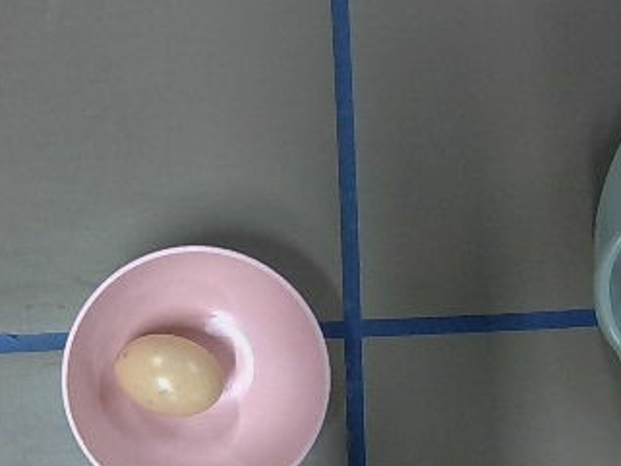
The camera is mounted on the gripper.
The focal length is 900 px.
how wide would u say the brown egg is
[a] 3.7 cm
[b] 5.6 cm
[b] 5.6 cm
Range to the small pink bowl?
[a] 48.9 cm
[b] 105.1 cm
[a] 48.9 cm
